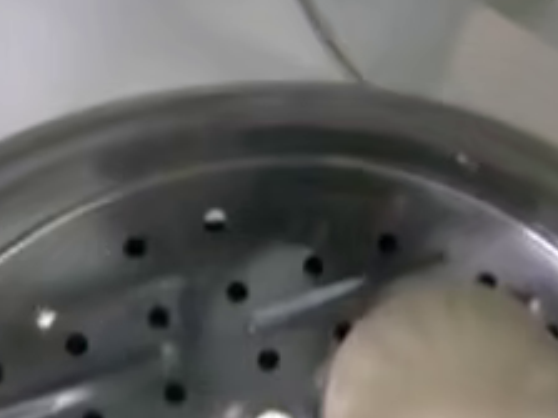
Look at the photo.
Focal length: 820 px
Q1. Estimate the camera's range to point (x=281, y=18).
[A] 12.8 cm [B] 41.9 cm [C] 23.2 cm [D] 75.7 cm
A1. [B]

Q2. Tell which is farther away: point (x=173, y=61) or point (x=196, y=214).
[A] point (x=173, y=61) [B] point (x=196, y=214)
A2. [A]

Q3. Looking at this photo, is point (x=304, y=299) farther from the camera than point (x=6, y=118)?
[A] No [B] Yes
A3. [A]

Q4. Guess how far point (x=3, y=394) is from the lens.
[A] 25.9 cm [B] 18.2 cm
A4. [A]

